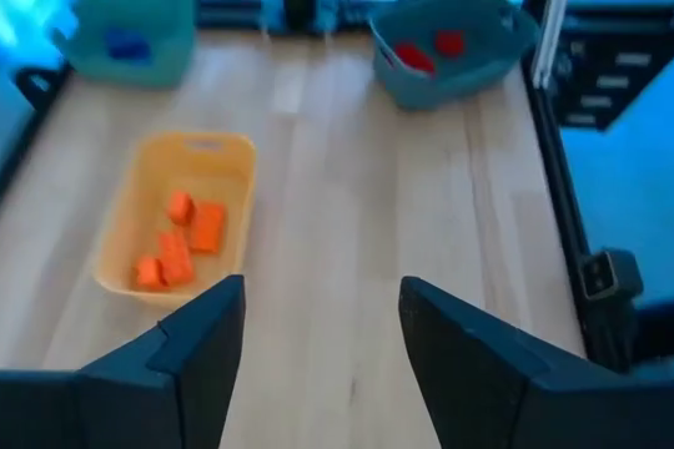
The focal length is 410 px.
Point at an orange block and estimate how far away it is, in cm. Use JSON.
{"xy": [210, 213], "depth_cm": 49.3}
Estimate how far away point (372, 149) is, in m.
0.56
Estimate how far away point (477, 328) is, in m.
0.07
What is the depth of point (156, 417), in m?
0.06
